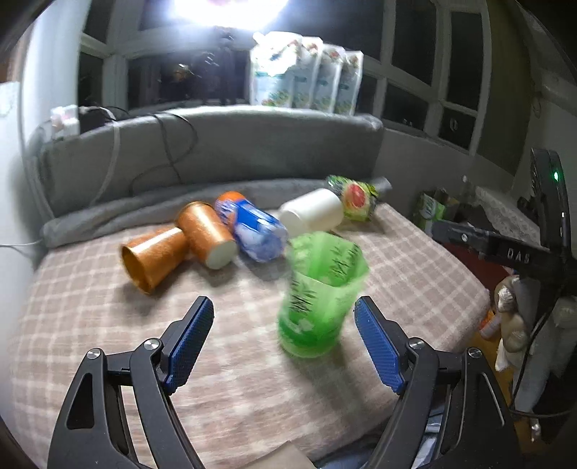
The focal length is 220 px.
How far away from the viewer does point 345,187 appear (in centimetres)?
38.6

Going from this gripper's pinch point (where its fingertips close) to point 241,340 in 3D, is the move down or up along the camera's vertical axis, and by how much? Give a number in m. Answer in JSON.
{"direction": "down", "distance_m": 0.071}

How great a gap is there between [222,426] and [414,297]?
293mm

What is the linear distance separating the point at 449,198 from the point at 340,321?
876mm

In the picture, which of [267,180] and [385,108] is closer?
[267,180]

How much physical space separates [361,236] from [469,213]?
0.80 m

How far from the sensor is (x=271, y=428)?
14.1cm

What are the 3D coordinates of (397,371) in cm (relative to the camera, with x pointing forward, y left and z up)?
(6.4, -4.2, -4.9)

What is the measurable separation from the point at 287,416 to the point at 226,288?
0.17 m

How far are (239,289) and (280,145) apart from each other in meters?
0.30

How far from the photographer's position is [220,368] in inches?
7.27

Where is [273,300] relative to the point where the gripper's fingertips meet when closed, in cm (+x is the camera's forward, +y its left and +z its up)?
(13.5, 1.3, -3.9)

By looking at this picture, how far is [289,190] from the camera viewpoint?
44.0 centimetres

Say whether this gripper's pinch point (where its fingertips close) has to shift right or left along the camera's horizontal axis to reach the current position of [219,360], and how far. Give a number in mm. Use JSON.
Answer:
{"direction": "left", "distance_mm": 65}

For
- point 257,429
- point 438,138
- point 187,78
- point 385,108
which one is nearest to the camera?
point 257,429

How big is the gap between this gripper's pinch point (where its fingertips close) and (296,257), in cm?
4.8

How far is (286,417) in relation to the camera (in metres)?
0.15

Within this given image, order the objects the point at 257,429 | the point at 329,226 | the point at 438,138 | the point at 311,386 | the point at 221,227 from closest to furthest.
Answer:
the point at 257,429, the point at 311,386, the point at 221,227, the point at 329,226, the point at 438,138

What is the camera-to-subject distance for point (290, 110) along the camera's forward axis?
0.40 meters

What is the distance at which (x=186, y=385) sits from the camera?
6.39 inches

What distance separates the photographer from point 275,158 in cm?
43.7

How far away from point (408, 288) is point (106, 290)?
43.6 cm

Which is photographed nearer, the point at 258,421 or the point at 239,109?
the point at 258,421

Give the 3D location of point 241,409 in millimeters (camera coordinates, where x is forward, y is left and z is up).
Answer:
(153, 39, -151)

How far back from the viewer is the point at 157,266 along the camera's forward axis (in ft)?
0.77

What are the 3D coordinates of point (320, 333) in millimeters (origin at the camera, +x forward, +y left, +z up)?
(167, -29, -76)

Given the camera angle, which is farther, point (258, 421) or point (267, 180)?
point (267, 180)
